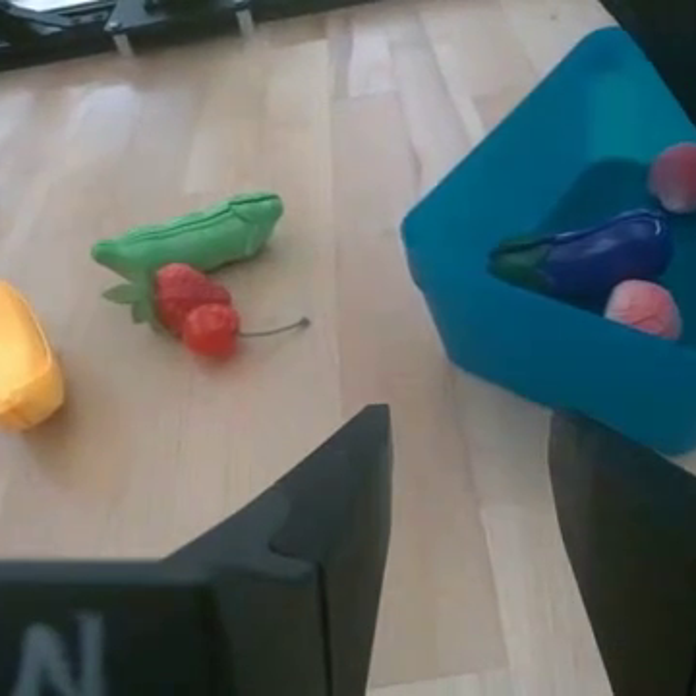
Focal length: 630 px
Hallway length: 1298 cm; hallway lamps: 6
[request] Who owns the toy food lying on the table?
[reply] The photo can't tell me who owns it.
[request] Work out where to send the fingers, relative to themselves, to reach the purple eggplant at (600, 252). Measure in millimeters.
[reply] right by 70; up by 1; forward by 162
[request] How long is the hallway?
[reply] 1298 cm
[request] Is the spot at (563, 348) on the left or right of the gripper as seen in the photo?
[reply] right
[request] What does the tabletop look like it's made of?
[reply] It seems to be made of light-coloured wood.
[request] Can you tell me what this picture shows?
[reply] Dark gripper fingers reach over a surface with a green pod shape, red fruit and a yellow object, next to a blue container holding an eggplant and two pinkish round items.
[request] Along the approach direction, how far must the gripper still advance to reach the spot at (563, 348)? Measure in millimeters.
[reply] 101
